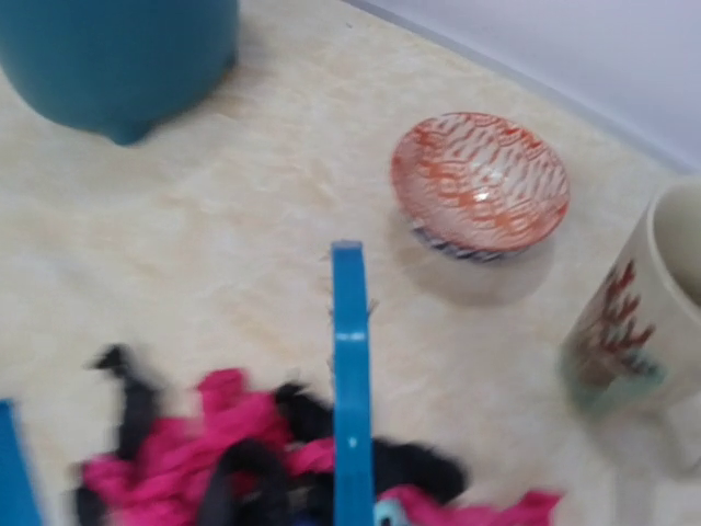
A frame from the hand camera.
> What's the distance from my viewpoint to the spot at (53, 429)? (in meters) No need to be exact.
0.31
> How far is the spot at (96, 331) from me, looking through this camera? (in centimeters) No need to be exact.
34
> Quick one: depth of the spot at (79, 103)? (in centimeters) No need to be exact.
39
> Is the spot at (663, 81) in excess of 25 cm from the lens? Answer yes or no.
Yes.
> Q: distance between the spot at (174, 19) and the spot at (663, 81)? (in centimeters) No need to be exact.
40
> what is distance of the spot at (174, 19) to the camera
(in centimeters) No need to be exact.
36
